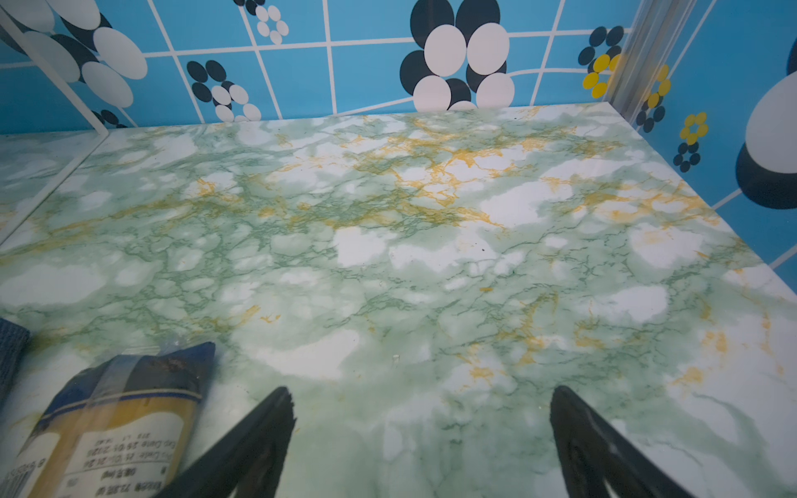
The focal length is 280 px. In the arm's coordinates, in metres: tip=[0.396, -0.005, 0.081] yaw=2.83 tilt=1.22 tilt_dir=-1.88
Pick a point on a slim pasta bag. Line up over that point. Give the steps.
Slim pasta bag: pixel (106, 441)
Going straight down, the gripper lands at: (419, 443)
Gap right in the picture ≈ -0.144 m
Gap up in the picture ≈ -0.001 m
Picture right, in the arm's axes = (cos(yaw), sin(yaw)) = (cos(2.83), sin(2.83)) = (-0.952, 0.307)
Picture up, in the arm's axes = (-sin(yaw), cos(yaw)) = (-0.307, -0.952)
Move = gap right × picture right + gap up × picture up = -0.144 × (-0.952, 0.307) + (-0.001) × (-0.307, -0.952) = (0.137, -0.043) m
Goal = tip + move = (0.396, -0.005) + (0.137, -0.043) = (0.533, -0.048) m
Distance to move = √(0.137² + (-0.043)²) = 0.144 m
Lined up before the move (within 0.02 m)? 0.144 ≥ 0.02, so no
